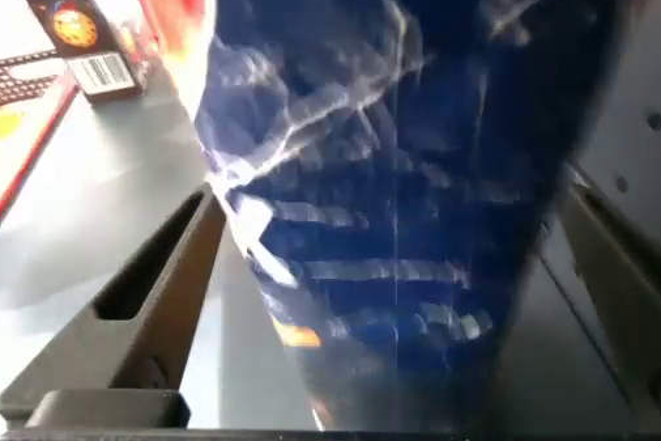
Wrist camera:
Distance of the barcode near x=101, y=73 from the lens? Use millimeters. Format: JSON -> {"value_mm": 334}
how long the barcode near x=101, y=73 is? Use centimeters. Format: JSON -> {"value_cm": 4.1}
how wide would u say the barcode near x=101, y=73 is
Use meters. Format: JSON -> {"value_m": 0.028}
